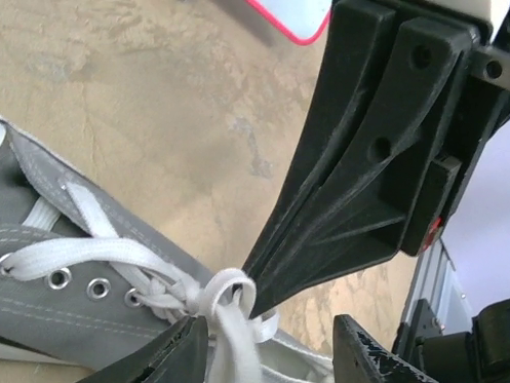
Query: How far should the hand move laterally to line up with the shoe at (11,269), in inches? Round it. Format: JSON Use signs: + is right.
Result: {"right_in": -3}
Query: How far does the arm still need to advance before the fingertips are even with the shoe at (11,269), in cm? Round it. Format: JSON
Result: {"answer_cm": 1}
